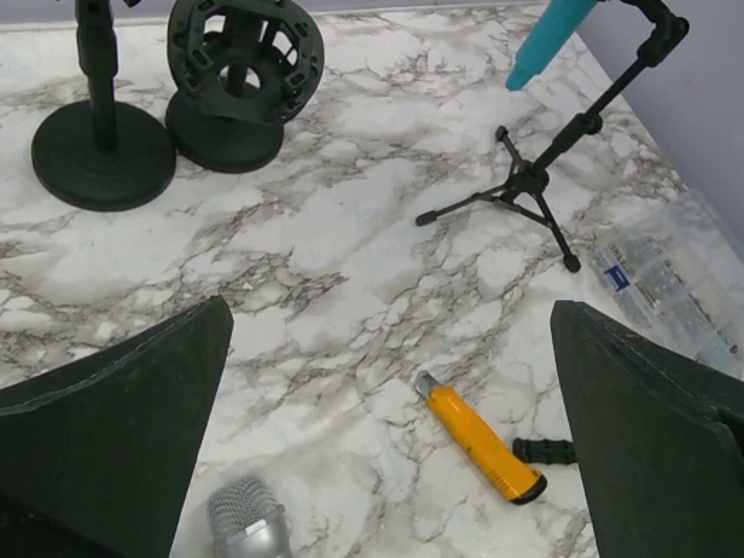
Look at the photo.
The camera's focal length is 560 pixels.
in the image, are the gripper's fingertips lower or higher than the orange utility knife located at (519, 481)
higher
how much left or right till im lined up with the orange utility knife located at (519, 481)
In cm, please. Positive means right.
9.3
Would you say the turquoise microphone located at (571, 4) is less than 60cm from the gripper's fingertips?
yes
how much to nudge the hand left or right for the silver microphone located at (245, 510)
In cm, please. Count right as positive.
-10.6
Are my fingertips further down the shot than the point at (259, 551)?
no
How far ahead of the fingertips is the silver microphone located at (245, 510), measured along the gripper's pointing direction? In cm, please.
1.8
